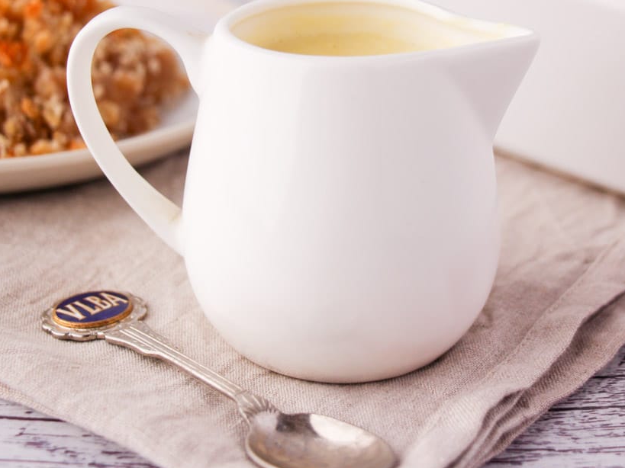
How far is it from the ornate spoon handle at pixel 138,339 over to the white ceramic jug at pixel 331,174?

Approx. 0.068 m

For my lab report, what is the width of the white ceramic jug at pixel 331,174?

Approx. 0.095 m

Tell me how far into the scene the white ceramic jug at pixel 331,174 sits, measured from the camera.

Approx. 0.320 m

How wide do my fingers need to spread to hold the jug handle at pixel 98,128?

Approx. 0.028 m

